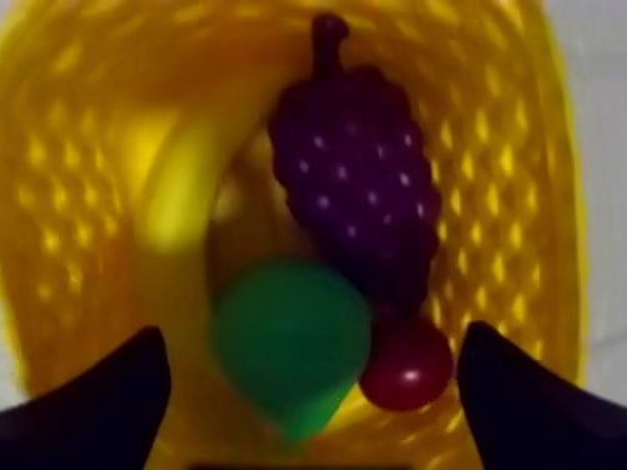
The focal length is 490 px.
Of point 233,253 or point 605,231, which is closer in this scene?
point 233,253

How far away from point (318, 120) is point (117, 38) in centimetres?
7.7

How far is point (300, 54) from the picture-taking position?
0.184 metres

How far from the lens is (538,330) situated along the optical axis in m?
0.165

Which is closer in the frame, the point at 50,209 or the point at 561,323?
the point at 50,209

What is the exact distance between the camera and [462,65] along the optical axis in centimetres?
16.4

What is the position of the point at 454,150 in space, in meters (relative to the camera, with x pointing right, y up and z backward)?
(0.055, 0.033, -0.182)

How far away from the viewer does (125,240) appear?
0.168 metres

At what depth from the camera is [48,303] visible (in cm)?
12.7

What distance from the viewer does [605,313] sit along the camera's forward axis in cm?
26.4

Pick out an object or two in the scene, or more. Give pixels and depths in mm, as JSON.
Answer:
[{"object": "small red fruit", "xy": [407, 365], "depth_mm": 176}, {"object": "green pear", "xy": [289, 335], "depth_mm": 166}, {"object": "yellow basket", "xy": [49, 188], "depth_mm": 130}, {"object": "banana", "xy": [177, 188], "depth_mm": 172}]

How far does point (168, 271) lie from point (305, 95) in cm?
8.2

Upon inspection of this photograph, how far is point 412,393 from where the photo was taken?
0.178 metres

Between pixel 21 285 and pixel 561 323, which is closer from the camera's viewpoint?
pixel 21 285

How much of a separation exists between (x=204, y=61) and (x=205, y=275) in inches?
3.21

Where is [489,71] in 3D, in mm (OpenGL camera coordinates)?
(62, 58, -157)

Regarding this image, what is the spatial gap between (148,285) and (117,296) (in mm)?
16

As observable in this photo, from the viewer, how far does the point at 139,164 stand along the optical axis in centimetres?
17.3
